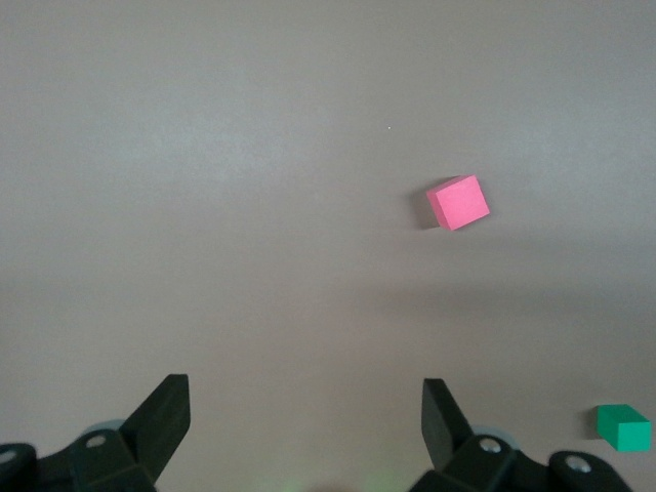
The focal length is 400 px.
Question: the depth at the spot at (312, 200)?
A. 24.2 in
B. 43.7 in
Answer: A

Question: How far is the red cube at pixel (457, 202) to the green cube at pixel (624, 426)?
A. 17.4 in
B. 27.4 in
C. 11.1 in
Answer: A

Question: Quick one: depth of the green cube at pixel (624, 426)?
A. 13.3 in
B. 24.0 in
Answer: B

